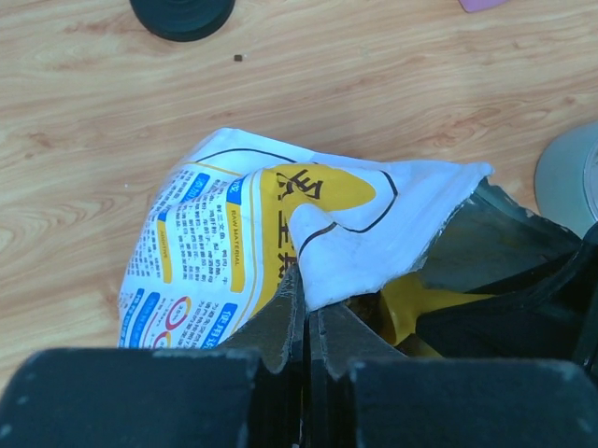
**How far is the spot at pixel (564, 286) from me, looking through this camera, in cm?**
12.9

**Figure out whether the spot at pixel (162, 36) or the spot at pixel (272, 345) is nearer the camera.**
spot at pixel (272, 345)

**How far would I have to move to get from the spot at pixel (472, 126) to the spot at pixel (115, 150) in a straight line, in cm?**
37.2

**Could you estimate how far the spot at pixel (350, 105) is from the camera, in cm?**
42.3

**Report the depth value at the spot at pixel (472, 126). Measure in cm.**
42.3

